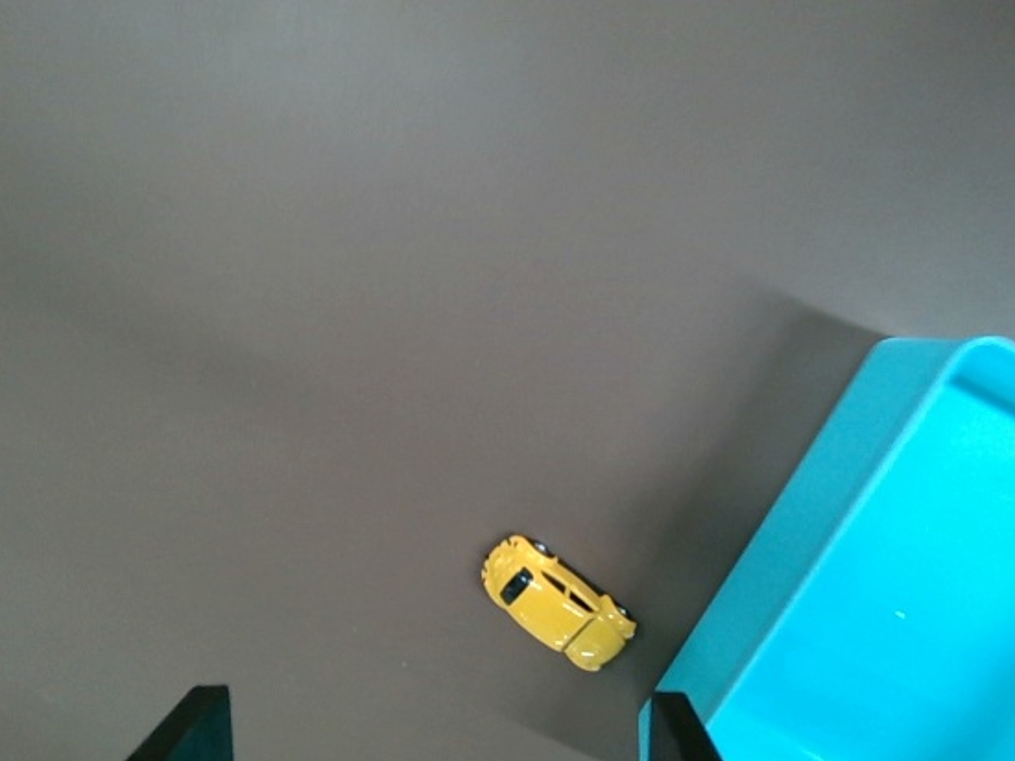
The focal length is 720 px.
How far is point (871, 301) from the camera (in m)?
0.42
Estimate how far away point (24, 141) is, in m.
0.43
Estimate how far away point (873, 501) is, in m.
0.44
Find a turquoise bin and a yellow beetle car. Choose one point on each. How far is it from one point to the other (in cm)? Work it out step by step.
Turquoise bin: pixel (881, 664), depth ≈ 46.9 cm
Yellow beetle car: pixel (549, 599), depth ≈ 44.3 cm
Gap in the image plane ≈ 22.8 cm
Depth gap = 46.9 - 44.3 = 2.6 cm
Straight-line distance = sqrt(gap in the image plane^2 + depth gap^2) = sqrt(22.8^2 + 2.6^2) = 22.9 cm
